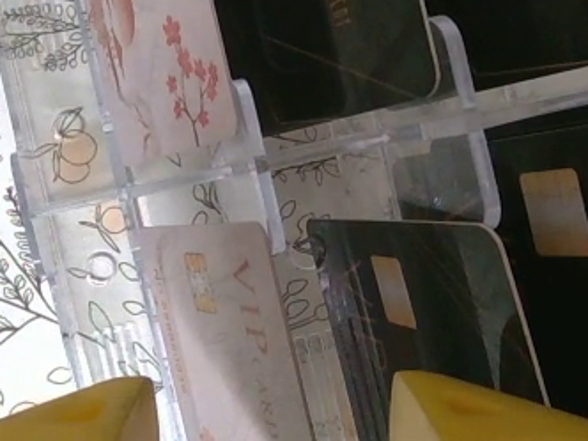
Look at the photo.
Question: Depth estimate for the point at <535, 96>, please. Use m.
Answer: It's about 0.086 m away.

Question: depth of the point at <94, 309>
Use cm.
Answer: 17.5 cm or so.

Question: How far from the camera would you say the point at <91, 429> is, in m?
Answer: Somewhere near 0.077 m.

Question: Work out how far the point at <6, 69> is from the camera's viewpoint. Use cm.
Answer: The camera is 16.8 cm from the point at <6, 69>.

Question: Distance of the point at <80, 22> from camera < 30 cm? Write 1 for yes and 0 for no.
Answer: 1

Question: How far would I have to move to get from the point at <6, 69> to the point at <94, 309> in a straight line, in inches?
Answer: Around 2.5 in.

